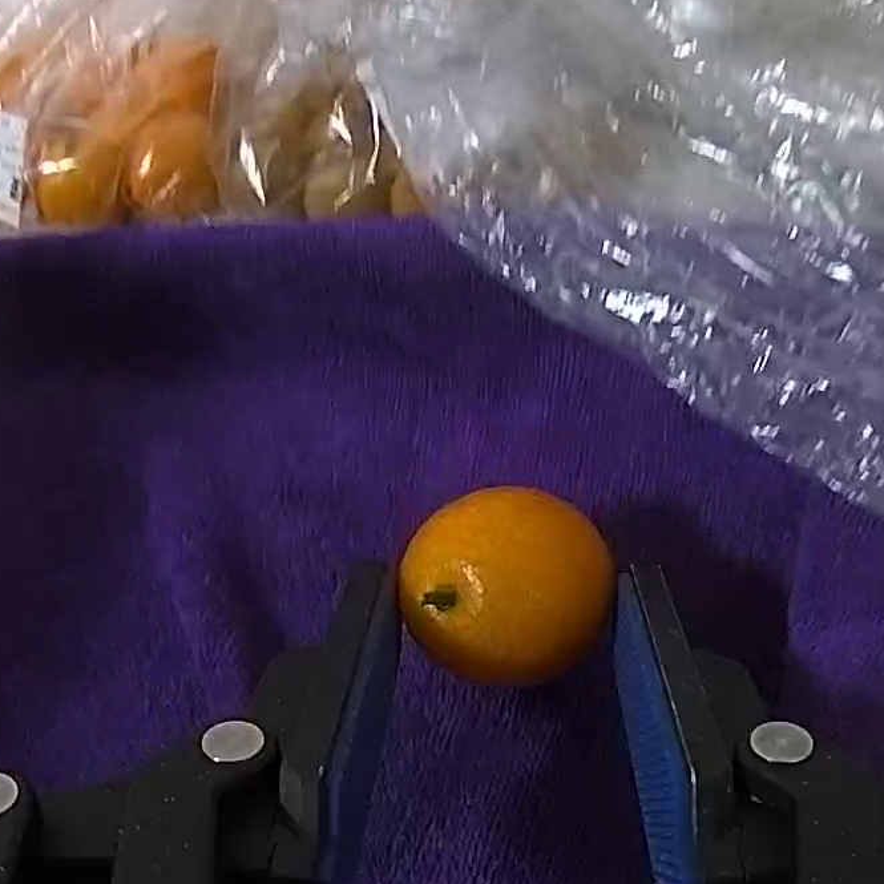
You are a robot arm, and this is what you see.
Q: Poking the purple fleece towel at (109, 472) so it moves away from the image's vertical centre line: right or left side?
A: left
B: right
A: B
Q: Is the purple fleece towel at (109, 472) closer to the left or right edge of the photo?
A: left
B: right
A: A
